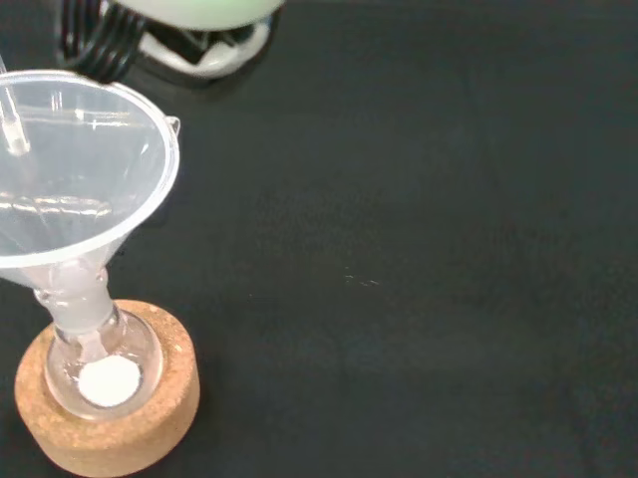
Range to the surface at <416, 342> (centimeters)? 34.6 cm.
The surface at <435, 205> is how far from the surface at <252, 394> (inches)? 7.4 in.
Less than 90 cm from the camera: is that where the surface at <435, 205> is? Yep.
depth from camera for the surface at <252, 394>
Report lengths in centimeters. 32.0 cm.
